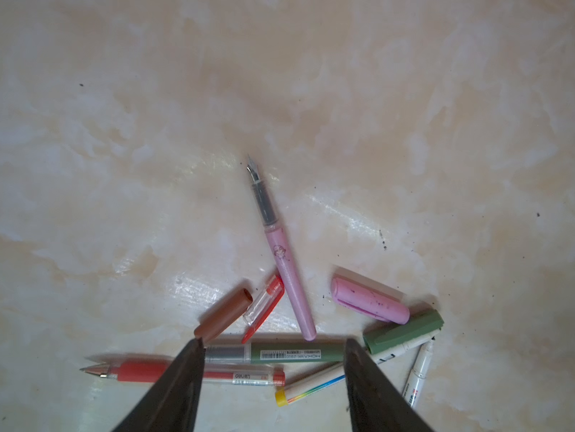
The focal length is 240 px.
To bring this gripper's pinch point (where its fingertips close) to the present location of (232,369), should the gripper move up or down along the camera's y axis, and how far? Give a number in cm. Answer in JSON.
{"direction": "down", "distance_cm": 5.4}

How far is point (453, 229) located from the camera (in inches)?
7.00

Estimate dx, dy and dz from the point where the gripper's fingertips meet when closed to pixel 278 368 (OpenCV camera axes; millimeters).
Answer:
(-1, 57, 88)

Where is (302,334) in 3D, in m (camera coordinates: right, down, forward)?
(0.010, 0.079, 0.176)

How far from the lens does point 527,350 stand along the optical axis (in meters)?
0.21

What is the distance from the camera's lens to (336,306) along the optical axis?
0.18 metres

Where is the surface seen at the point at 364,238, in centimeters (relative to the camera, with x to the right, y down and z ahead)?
(5.2, 1.4, 17.0)

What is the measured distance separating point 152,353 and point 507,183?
27.1 cm

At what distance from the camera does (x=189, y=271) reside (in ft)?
0.52

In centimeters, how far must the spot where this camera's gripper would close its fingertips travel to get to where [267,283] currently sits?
7.2

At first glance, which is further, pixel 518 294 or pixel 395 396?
pixel 518 294

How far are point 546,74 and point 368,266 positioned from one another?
0.525 ft

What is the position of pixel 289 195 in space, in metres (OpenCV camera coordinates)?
(0.001, -0.012, 0.156)

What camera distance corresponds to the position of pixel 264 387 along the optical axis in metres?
0.18

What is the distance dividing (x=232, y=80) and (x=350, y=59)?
71 millimetres

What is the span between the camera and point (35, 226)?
137 mm

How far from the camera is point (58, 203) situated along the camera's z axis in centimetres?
13.6

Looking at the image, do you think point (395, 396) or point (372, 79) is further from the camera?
point (372, 79)

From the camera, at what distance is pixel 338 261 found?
17.1 cm

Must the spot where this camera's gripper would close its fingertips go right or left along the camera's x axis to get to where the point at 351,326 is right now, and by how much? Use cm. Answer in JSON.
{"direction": "right", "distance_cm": 5.4}

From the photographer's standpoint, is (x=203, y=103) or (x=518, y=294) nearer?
(x=203, y=103)

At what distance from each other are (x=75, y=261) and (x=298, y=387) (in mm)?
171

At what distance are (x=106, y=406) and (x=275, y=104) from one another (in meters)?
0.23

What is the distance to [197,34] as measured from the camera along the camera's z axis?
5.07 inches

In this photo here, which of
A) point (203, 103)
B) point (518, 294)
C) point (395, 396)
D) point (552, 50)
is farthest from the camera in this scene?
point (518, 294)

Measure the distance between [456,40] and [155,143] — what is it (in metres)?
0.19

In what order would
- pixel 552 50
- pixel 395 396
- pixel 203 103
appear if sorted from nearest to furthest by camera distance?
pixel 395 396 < pixel 203 103 < pixel 552 50
